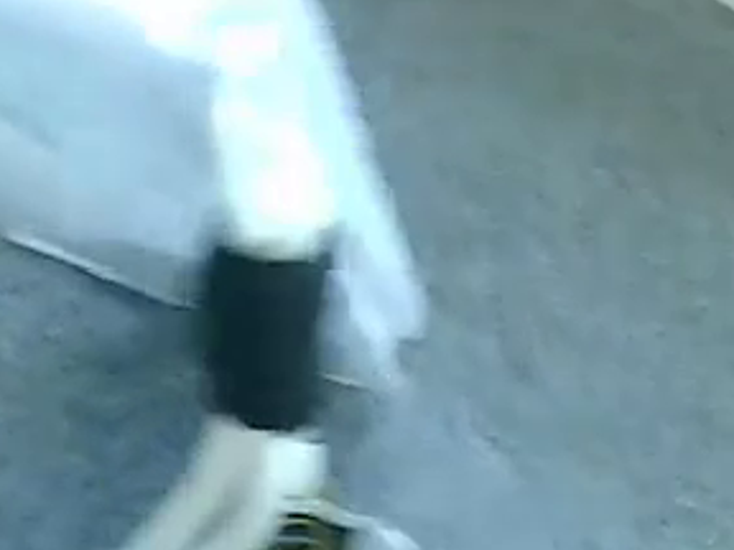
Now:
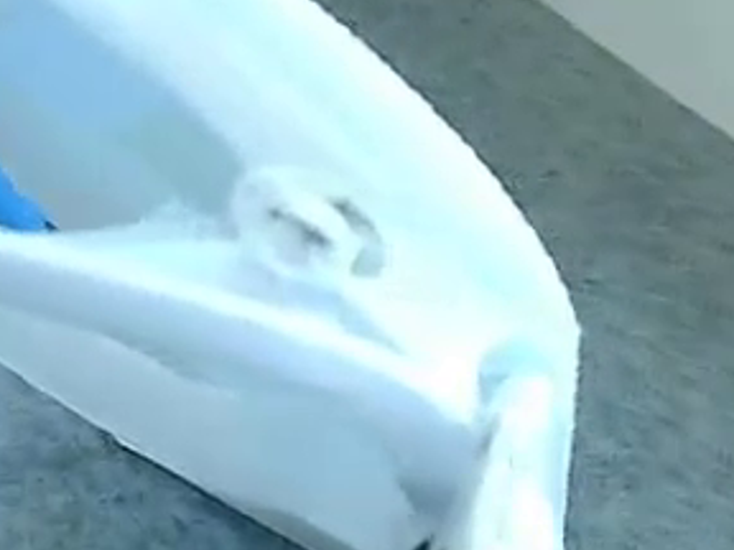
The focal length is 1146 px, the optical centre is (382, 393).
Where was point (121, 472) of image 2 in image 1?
[14, 266]
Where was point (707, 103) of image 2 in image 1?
out of view
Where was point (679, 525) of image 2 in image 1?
[542, 276]
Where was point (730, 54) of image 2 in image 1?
out of view
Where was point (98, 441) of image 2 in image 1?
out of view
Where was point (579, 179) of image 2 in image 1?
out of view
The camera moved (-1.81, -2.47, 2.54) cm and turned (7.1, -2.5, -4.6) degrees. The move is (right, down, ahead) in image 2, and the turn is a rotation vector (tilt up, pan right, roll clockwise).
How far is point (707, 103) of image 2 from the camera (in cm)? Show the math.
In image 1: out of view, so can't triangulate
Estimated depth ≈ 45.7 cm
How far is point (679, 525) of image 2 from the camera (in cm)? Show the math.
In image 1: (542, 276)
Lens distortion: small
Corrected for the turn = (542, 276) rotated by (-7.1, 2.5, 4.6) degrees = (596, 433)
Shift in y = 433 − 525 = -92 px
Pixels from centre = 433 − 393 = 40 px
Depth = (focal length × move down − pixels from centre × move ahead) ÷ shift = (1146 × (-2.47) − 40 × 2.54) ÷ (-92) = (-2830.62 − 101.6) ÷ (-92) = -2932.22 ÷ (-92) = 31.9 cm
